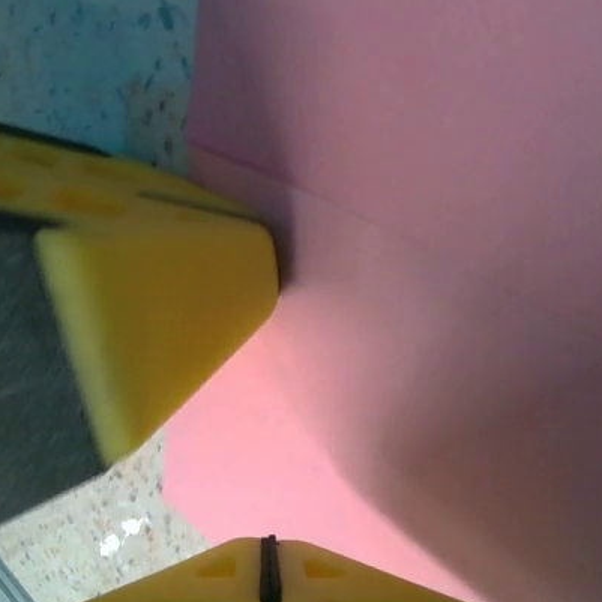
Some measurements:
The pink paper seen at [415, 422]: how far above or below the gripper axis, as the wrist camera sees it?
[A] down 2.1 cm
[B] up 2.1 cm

B

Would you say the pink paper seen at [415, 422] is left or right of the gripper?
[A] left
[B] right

B

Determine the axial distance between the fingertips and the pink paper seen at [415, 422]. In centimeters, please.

1.0 cm

